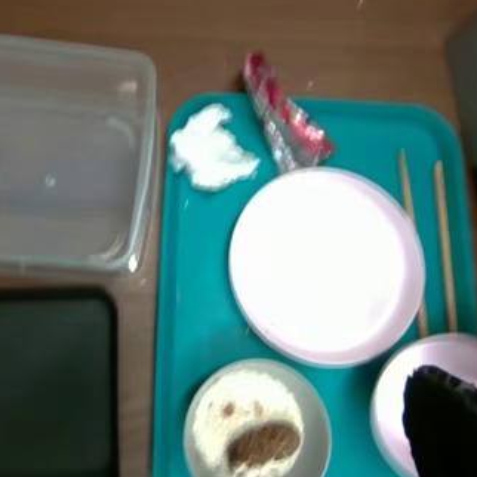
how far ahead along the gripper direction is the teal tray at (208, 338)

284 millimetres

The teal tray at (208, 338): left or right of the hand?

right

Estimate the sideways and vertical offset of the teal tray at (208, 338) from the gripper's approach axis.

right: 28 millimetres and down: 231 millimetres

